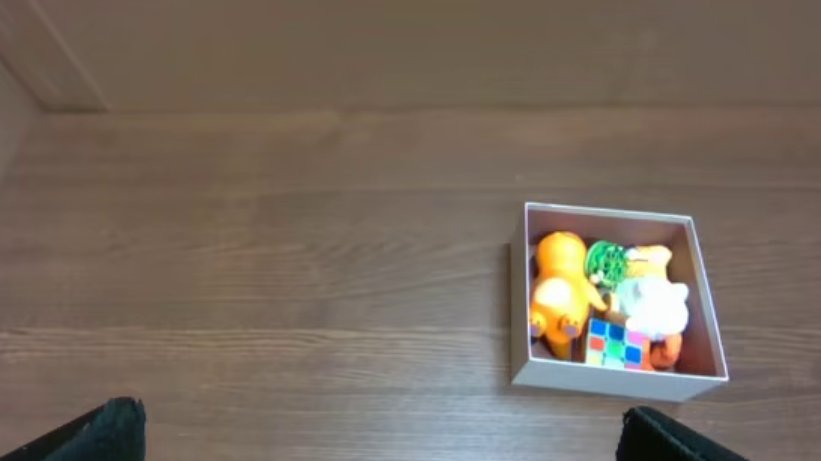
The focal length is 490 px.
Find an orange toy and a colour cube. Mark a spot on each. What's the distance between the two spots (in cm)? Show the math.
Orange toy: at (566, 295), depth ≈ 53.7 cm
Colour cube: at (615, 344), depth ≈ 52.1 cm
Offset across the image ≈ 7.1 cm
Depth offset = 53.7 - 52.1 = 1.6 cm
Total distance = √(offset across the image² + depth offset²) = √(7.1² + 1.6²) = 7.3 cm
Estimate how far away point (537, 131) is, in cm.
75.3
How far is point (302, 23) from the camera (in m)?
0.655
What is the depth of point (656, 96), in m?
0.761
